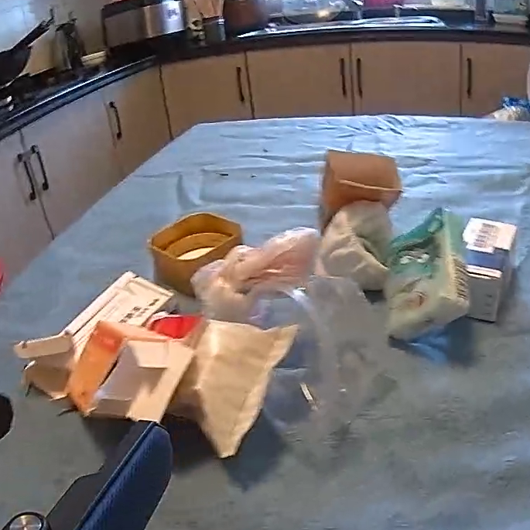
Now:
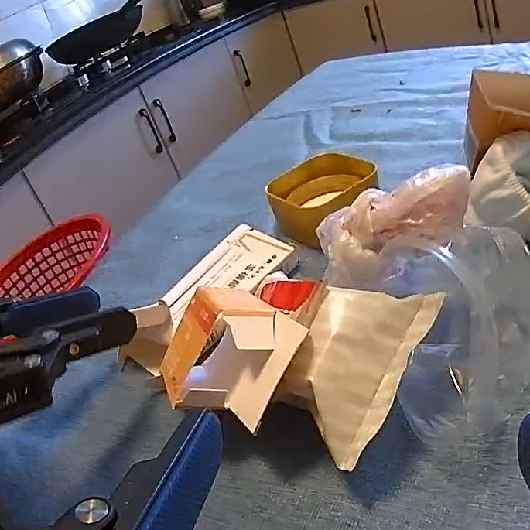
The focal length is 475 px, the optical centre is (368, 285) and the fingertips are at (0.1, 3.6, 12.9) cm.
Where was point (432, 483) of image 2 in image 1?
[294, 470]
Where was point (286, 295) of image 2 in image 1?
[174, 327]
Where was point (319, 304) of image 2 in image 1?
[201, 333]
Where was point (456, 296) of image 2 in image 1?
[307, 330]
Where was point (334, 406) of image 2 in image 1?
[216, 409]
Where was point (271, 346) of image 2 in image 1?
[165, 364]
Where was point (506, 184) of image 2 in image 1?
[348, 244]
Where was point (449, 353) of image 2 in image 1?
[301, 375]
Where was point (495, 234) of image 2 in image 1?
[337, 283]
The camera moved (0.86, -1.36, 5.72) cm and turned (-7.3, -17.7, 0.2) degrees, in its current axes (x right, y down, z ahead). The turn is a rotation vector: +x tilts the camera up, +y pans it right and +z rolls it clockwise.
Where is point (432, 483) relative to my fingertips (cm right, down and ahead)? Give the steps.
Same point in image 1: (294, 470)
Lens distortion: noticeable, but triangulation still works here
Corrected for the turn = (294, 470) rotated by (7.3, 17.7, -0.2) degrees = (443, 403)
Disparity in y = 403 − 483 = -80 px
Pixels from centre = 403 − 285 = 118 px
Depth = (focal length × move down − pixels from centre × move ahead) ÷ disparity = (475 × (-1.36) − 118 × 5.72) ÷ (-80) = (-646 − 674.96) ÷ (-80) = -1320.96 ÷ (-80) = 16.5 cm
Right of the camera ≈ 2.4 cm
Down from the camera ≈ 7.4 cm
Offset = (right, down, depth) − fingertips = (2.4, 7.4, 16.5) − (0.1, 3.6, 12.9) = (2.3, 3.8, 3.6) cm
Between the fingers? no
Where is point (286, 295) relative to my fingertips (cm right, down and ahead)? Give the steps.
Same point in image 1: (174, 327)
Lens distortion: too large to triangulate
Depth by eye ≈ 19.6 cm
Right of the camera = (x − centre x) × depth ÷ focal length = (286 − 368) × 19.6 ÷ 475 = -3.4 cm
Down from the camera = (y − centre y) × depth ÷ focal length = (295 − 285) × 19.6 ÷ 475 = 0.4 cm
Offset = (right, down, depth) − fingertips = (-3.4, 0.4, 19.6) − (0.1, 3.6, 12.9) = (-3.5, -3.2, 6.7) cm
Between the fingers? no
